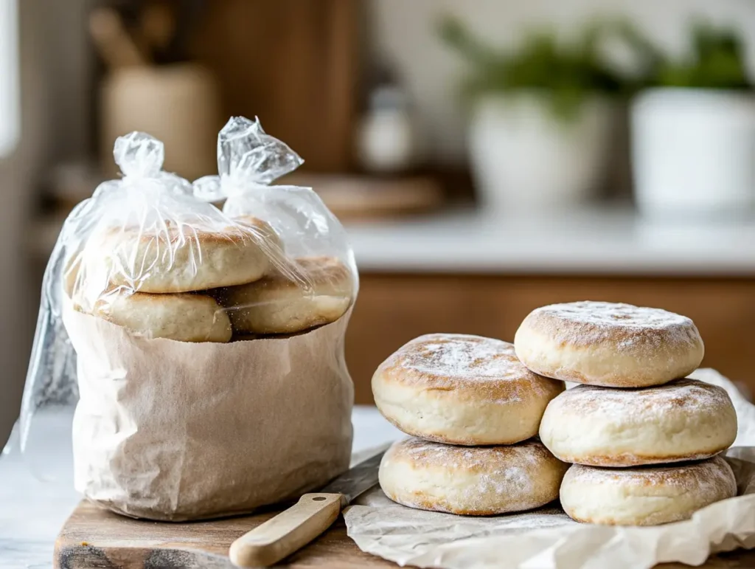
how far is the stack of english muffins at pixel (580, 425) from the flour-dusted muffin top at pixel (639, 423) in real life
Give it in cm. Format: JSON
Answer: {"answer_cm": 2.7}
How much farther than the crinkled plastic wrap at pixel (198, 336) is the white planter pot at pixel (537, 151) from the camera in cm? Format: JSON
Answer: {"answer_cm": 84.4}
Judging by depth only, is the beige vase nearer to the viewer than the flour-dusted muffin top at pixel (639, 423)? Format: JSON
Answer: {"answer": false}
